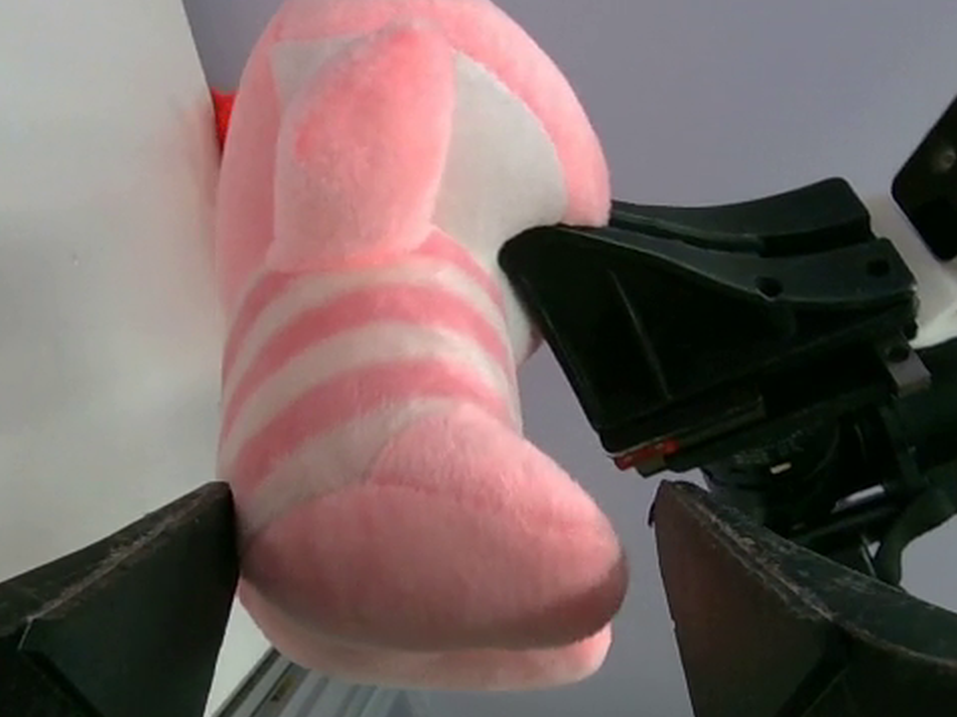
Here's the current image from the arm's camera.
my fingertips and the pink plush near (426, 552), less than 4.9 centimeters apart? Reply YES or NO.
YES

